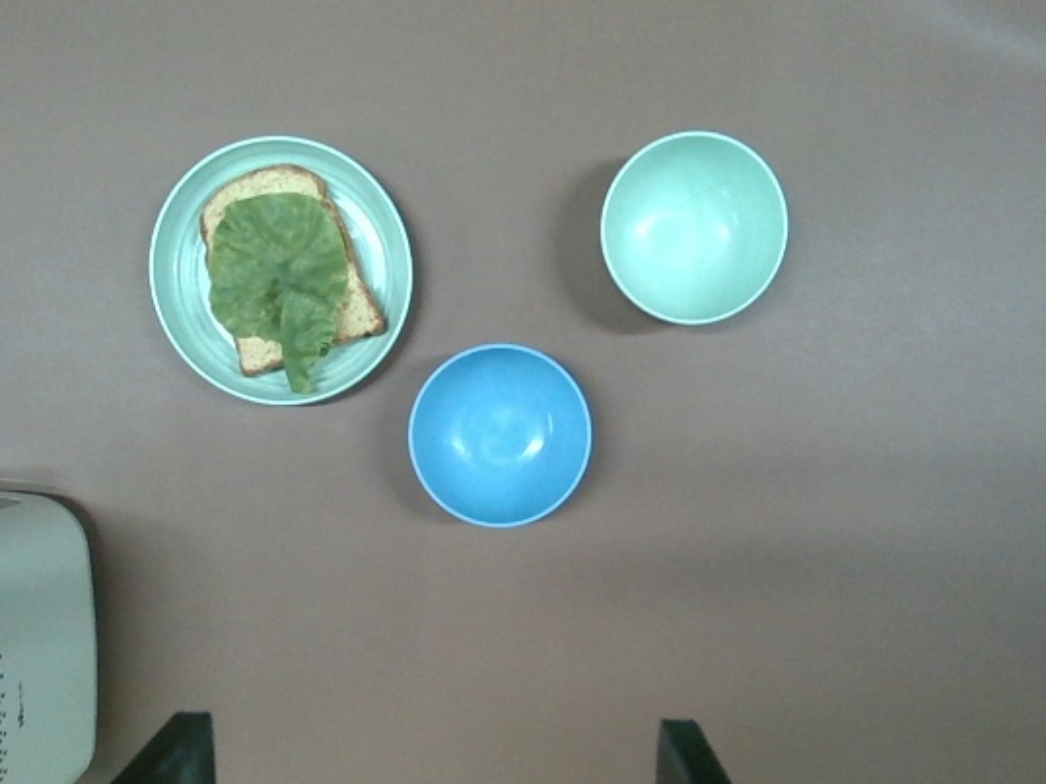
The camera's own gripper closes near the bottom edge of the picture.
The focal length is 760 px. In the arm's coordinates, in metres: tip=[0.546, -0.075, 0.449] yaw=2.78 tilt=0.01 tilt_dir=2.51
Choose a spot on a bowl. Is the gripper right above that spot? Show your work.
Bowl: pixel (502, 417)
Spot straight below the gripper: (465, 508)
Gap right in the image ≈ 0.030 m
Gap up in the image ≈ 0.068 m
Image right, in the arm's axes = (cos(yaw), sin(yaw)) = (cos(2.78), sin(2.78)) = (-0.935, 0.354)
Image up, in the arm's axes = (-sin(yaw), cos(yaw)) = (-0.354, -0.935)
Move = gap right × image right + gap up × image up = 0.030 × (-0.935, 0.354) + 0.068 × (-0.354, -0.935) = (-0.052, -0.053) m
Target = tip + move = (0.546, -0.075) + (-0.052, -0.053) = (0.494, -0.128) m
Distance to move = √((-0.052)² + (-0.053)²) = 0.074 m
Lined up (within 0.02 m)? 0.074 ≥ 0.02, so no
